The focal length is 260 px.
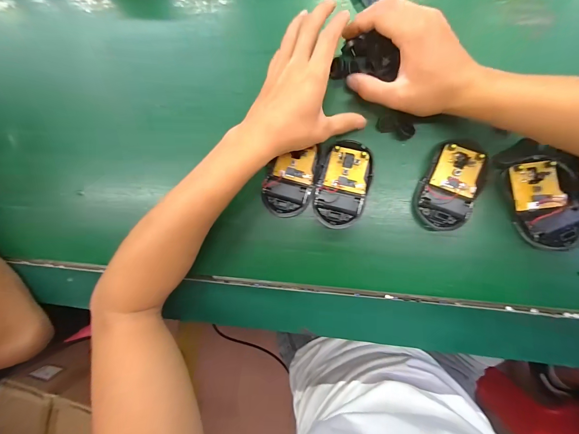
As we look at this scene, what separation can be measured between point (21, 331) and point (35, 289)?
8.6cm

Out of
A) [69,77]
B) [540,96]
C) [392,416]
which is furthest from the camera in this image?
[69,77]

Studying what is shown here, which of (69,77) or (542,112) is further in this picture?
(69,77)

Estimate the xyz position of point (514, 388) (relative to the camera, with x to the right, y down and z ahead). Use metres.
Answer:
(0.568, 0.433, 0.647)

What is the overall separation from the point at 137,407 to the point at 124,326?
0.237ft

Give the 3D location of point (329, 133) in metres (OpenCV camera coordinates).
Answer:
(0.040, -0.085, 0.259)

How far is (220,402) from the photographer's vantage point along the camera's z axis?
3.530 feet

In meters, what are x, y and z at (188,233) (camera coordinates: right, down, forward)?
(-0.102, 0.017, 0.259)

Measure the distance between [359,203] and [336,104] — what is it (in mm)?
120

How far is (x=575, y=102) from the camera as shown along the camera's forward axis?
7.34 inches

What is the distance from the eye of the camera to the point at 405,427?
25.7 centimetres

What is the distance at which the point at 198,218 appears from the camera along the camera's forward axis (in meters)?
0.251

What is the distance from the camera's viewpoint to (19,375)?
0.839 m

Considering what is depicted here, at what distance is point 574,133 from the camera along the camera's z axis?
0.197 meters

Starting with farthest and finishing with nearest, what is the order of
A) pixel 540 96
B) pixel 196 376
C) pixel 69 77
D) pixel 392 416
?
pixel 196 376 > pixel 69 77 > pixel 392 416 > pixel 540 96

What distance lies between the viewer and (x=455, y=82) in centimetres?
22.7

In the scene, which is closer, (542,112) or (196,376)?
(542,112)

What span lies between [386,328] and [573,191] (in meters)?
0.403

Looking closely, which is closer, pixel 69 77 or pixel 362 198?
pixel 362 198

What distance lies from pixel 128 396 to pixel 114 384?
2.3 centimetres

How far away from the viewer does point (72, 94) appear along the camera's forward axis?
0.522m

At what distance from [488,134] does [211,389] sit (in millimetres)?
1252

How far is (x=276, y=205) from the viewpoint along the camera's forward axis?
0.297 m
